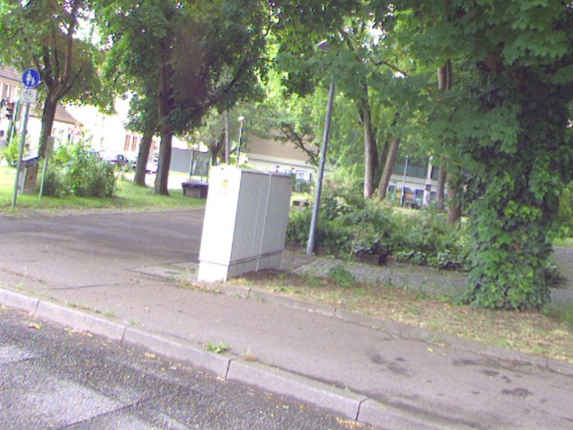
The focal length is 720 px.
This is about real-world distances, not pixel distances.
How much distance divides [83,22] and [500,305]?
986 inches

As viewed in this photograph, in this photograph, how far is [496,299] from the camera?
8615mm

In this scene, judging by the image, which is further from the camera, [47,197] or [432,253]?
[47,197]

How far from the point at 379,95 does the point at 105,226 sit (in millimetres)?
8404

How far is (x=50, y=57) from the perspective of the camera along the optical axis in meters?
30.8

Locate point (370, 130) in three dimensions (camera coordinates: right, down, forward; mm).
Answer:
(4964, -4805, 42099)

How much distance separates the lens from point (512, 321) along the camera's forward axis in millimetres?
8289

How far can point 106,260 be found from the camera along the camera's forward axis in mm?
9687

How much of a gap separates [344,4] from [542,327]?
4805 millimetres

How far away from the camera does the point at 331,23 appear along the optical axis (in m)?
11.0

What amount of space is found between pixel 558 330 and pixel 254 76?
847 inches

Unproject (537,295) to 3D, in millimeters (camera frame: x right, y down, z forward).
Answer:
(2923, 885, 8524)

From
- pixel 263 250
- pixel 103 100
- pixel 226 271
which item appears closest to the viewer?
pixel 226 271

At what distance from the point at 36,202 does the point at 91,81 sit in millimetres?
17221

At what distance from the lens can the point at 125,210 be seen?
19.5 metres

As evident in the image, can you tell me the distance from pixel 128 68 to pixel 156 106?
7.31ft

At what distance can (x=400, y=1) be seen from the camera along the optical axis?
763 cm

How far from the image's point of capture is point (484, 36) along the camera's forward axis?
724 centimetres

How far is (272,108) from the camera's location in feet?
184

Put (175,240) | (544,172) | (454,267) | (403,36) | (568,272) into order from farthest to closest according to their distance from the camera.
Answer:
(568,272) > (454,267) > (175,240) > (544,172) > (403,36)

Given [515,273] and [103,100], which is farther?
[103,100]

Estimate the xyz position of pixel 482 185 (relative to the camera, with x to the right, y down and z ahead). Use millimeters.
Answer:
(2440, -360, 9015)

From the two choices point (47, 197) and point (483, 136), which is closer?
point (483, 136)
